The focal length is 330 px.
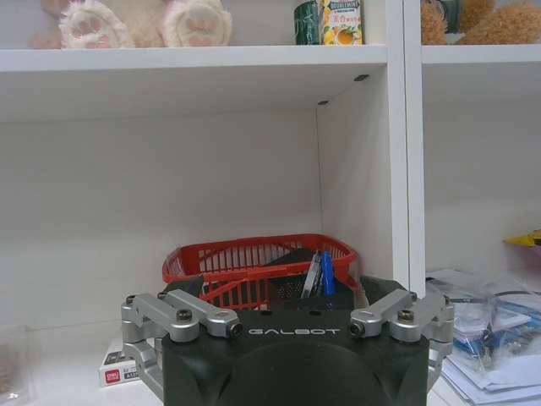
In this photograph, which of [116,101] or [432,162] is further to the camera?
[432,162]

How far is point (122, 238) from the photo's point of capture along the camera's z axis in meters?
0.53

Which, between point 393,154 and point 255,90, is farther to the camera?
point 255,90

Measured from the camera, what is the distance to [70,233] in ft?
1.70

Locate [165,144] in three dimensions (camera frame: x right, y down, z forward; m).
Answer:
(-0.161, -0.099, 0.528)

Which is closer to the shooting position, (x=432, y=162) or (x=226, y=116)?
(x=226, y=116)

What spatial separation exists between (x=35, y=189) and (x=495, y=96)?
0.76 m

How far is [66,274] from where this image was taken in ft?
1.72

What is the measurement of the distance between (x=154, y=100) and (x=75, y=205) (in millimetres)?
231

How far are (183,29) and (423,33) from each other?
0.26m

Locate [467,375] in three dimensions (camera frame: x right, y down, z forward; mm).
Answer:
(201, 168, 330)

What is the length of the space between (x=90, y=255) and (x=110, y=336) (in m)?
0.13

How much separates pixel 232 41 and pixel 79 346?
20.13 inches

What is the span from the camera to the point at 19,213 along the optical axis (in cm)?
50.5

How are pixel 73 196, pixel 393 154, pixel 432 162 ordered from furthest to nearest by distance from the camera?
1. pixel 432 162
2. pixel 73 196
3. pixel 393 154

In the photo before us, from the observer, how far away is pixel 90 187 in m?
0.52

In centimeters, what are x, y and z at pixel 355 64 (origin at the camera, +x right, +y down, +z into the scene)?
(8.8, -14.0, 32.7)

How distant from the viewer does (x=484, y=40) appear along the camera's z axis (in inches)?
15.77

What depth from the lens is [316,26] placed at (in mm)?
399

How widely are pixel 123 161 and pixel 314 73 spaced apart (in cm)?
33.3

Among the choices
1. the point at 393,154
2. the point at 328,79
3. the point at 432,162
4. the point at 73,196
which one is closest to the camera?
the point at 393,154

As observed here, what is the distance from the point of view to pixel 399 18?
1.071 ft

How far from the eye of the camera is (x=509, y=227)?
652mm
